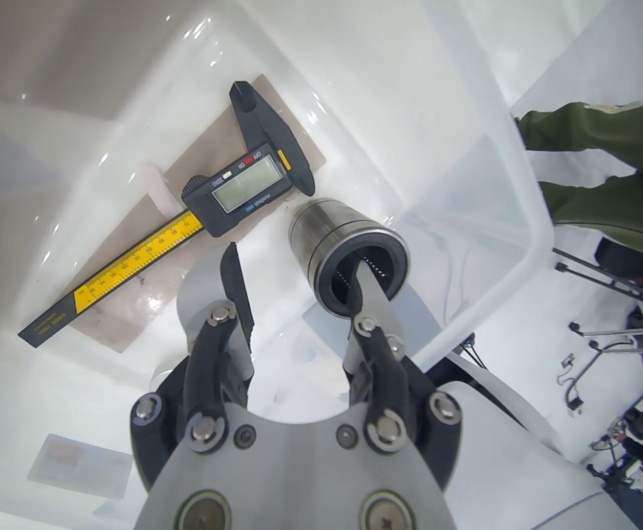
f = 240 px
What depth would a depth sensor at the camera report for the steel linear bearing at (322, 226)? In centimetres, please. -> 12.6 cm.
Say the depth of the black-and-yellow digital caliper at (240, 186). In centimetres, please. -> 13.9 cm.
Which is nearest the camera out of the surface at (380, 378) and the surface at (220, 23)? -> The surface at (380, 378).
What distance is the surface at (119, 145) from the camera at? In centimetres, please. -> 13.1 cm.
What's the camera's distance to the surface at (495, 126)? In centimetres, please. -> 7.6 cm.
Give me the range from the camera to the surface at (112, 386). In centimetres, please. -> 19.9 cm.
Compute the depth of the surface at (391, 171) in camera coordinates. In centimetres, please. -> 17.3 cm.
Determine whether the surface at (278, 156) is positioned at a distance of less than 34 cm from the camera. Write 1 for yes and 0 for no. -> 1
